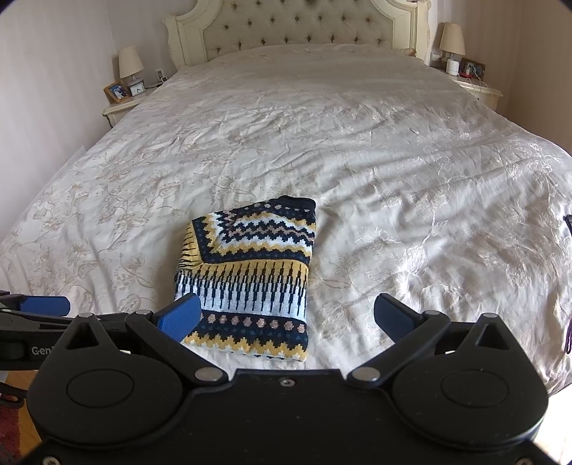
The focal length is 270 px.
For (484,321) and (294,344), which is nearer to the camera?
(484,321)

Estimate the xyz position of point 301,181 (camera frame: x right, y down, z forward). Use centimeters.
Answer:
(2.2, -10.9, 53.4)

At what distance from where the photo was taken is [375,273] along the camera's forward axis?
1.204ft

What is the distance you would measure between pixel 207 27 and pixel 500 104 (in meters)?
2.03

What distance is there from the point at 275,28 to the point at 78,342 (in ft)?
5.97

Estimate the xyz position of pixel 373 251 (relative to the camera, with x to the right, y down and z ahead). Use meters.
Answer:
(0.128, 0.025, 0.395)

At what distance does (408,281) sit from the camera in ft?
1.17

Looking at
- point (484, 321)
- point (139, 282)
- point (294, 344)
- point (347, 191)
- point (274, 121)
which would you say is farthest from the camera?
point (274, 121)

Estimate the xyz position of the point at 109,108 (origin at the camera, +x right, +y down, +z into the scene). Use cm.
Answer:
(-129.3, -90.8, 141.2)

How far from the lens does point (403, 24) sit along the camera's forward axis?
46.29 inches

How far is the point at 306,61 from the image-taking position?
1.16 metres

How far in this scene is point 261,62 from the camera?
1.22 m

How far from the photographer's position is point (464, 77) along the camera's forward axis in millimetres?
1227

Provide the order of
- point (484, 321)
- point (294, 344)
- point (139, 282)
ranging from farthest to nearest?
point (139, 282) > point (294, 344) > point (484, 321)

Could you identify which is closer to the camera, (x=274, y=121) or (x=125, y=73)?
(x=274, y=121)

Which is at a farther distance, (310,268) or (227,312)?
(310,268)

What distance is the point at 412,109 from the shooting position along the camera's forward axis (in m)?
0.76

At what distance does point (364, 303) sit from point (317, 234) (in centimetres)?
14.7

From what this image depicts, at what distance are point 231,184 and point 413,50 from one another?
5.013 feet

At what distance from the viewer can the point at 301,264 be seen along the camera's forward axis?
0.37m

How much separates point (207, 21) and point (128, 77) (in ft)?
2.33

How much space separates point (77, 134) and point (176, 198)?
144.5cm

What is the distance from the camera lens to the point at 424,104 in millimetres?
789
